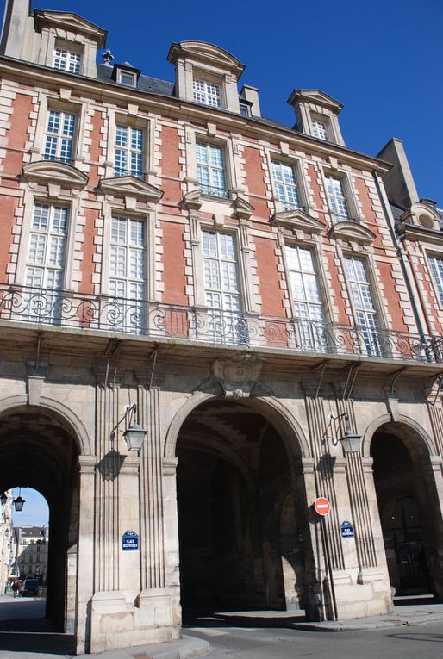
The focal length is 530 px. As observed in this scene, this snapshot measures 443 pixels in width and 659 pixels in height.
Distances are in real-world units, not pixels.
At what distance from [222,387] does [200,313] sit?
5.16 ft

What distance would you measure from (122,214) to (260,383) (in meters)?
4.94

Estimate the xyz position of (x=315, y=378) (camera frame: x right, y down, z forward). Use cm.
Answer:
(204, 106, 1139)

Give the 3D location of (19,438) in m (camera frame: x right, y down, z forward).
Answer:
(-5.26, 2.83, 13.75)

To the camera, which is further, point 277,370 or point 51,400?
point 277,370

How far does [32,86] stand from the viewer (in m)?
12.6

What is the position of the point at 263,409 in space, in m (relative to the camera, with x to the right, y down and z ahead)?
(0.87, 1.68, 11.05)

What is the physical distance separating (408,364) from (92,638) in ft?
26.8

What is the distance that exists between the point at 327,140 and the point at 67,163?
8282mm

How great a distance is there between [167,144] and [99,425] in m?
7.58

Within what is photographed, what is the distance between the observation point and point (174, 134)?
44.7ft

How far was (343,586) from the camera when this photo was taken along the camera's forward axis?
9852 millimetres

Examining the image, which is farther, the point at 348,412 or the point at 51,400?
the point at 348,412

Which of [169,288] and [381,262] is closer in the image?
[169,288]

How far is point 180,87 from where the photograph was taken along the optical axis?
14.6 meters

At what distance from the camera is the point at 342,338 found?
12.4 meters

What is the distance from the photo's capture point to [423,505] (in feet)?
39.8

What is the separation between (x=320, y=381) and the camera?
1120 cm

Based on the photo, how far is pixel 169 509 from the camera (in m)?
9.28

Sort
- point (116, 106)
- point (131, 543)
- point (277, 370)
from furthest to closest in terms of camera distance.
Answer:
point (116, 106) > point (277, 370) > point (131, 543)

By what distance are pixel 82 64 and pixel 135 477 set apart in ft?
35.5

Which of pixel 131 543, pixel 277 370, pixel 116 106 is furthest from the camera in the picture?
pixel 116 106

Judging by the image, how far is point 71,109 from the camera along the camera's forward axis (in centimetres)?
1299
